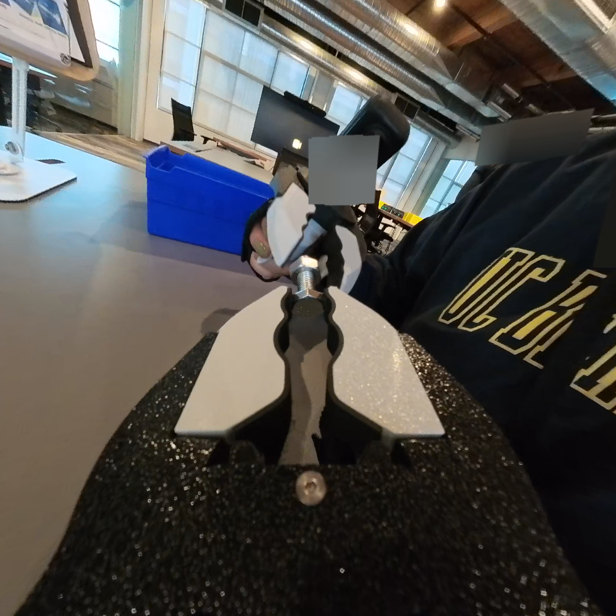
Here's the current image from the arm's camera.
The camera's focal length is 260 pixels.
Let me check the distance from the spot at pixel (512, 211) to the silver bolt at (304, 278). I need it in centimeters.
25.4cm
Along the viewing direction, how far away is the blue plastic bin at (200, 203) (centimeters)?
36.8cm
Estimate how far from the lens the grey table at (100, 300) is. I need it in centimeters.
23.1cm
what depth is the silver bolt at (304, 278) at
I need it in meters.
0.138m
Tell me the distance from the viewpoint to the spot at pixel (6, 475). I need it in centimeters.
11.6cm
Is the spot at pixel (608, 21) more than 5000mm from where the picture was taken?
no
